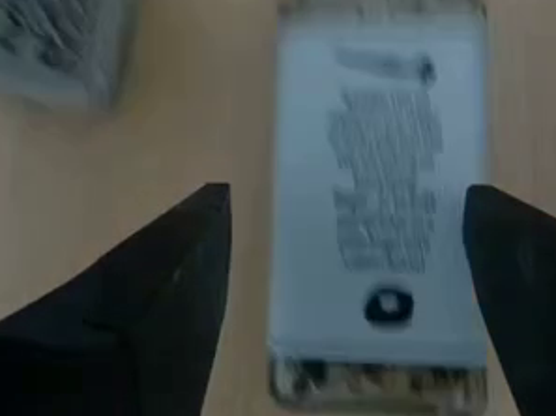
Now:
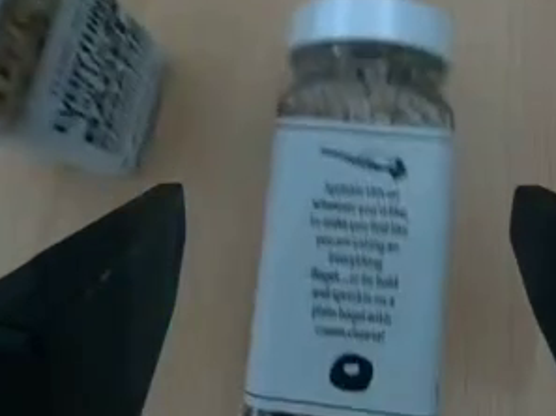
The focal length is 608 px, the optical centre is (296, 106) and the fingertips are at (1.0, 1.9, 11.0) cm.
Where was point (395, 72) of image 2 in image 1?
out of view
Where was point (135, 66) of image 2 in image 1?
out of view
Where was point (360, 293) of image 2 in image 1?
[392, 216]
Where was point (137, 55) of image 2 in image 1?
out of view
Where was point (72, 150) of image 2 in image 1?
[27, 78]
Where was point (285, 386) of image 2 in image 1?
[314, 329]
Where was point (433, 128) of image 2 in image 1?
[463, 18]
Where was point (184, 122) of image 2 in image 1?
[163, 51]
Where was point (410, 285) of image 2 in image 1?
[449, 203]
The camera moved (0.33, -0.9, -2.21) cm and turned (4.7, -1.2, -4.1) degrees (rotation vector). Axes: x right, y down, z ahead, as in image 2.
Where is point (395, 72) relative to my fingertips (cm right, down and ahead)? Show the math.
In image 1: out of view, so can't triangulate
Depth ≈ 13.6 cm
Right of the camera = (x − centre x) × depth / focal length = (395 − 296) × 13.6 / 608 = 2.2 cm
Down from the camera = (y − centre y) × depth / focal length = (72 − 106) × 13.6 / 608 = -0.8 cm
From the fingertips = (right, down, depth) − fingertips = (2.2, -0.8, 13.6) − (1.0, 1.9, 11.0) = (1.2, -2.7, 2.6) cm
Between the fingers? no
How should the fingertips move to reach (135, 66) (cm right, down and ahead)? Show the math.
In image 1: out of view, so can't triangulate
Depth ≈ 15.4 cm
Right of the camera = (x − centre x) × depth / focal length = (135 − 296) × 15.4 / 608 = -4.1 cm
Down from the camera = (y − centre y) × depth / focal length = (66 − 106) × 15.4 / 608 = -1.0 cm
From the fingertips = (right, down, depth) − fingertips = (-4.1, -1.0, 15.4) − (1.0, 1.9, 11.0) = (-5.1, -2.9, 4.4) cm
Between the fingers? no
